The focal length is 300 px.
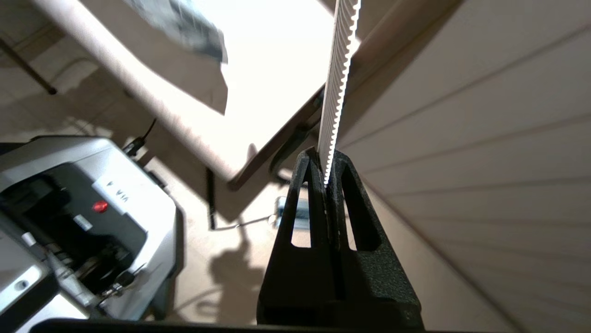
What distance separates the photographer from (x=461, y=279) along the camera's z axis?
120.0 centimetres

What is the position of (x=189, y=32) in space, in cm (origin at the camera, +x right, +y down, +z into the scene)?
(-11.1, -13.6, 30.5)

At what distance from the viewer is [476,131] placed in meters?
0.536

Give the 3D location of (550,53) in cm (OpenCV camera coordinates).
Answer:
(31.0, -13.7, 36.3)

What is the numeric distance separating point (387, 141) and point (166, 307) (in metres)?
0.695

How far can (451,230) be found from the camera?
0.936 m

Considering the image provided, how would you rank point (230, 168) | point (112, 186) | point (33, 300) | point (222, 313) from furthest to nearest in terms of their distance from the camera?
point (222, 313)
point (112, 186)
point (33, 300)
point (230, 168)

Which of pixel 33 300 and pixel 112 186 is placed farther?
pixel 112 186

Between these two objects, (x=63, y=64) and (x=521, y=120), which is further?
(x=63, y=64)

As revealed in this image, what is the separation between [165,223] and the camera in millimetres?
731

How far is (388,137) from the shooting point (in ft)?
2.464

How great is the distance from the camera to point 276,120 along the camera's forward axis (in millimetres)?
314

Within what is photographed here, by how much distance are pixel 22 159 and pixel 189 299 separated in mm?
589

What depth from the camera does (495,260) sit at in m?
0.895

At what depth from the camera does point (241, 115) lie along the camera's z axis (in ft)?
1.004

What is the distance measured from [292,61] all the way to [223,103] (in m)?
0.090

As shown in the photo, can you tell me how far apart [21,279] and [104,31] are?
333 mm

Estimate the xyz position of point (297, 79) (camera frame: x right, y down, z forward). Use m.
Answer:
(0.000, -0.094, 0.326)

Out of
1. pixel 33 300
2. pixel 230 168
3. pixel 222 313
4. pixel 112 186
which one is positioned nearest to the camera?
pixel 230 168

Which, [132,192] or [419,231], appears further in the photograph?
[419,231]

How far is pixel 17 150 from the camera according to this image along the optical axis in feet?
2.265

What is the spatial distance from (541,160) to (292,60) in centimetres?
45.4

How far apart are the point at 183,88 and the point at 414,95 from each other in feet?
1.422
